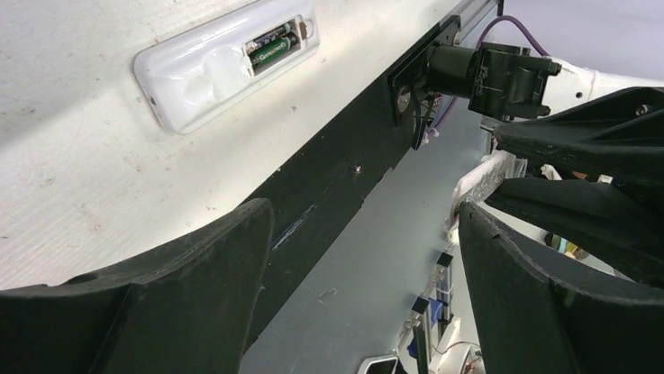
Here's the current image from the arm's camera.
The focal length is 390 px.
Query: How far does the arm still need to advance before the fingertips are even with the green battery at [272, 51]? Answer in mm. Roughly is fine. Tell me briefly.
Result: Looks like 135 mm.
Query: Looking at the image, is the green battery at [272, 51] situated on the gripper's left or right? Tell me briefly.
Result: Left, no doubt.
